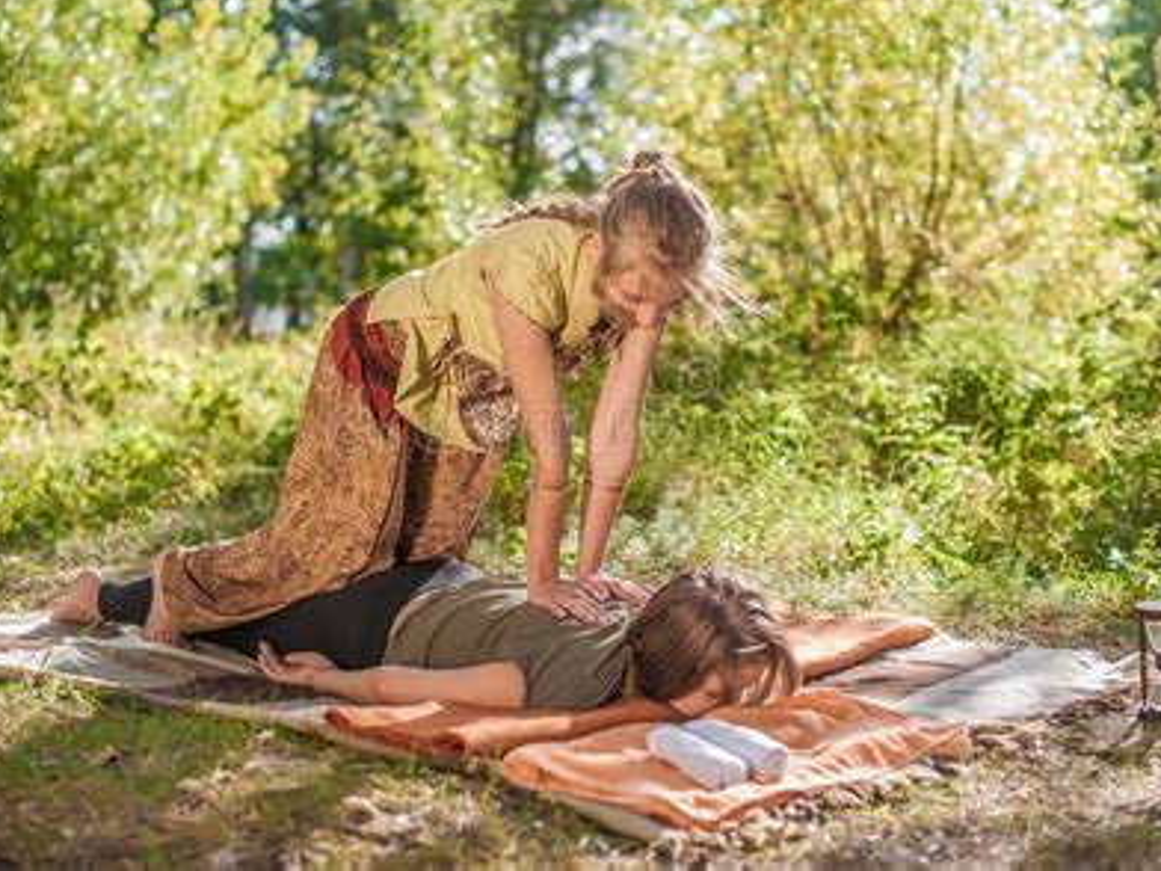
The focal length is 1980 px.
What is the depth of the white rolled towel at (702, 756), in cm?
356.8
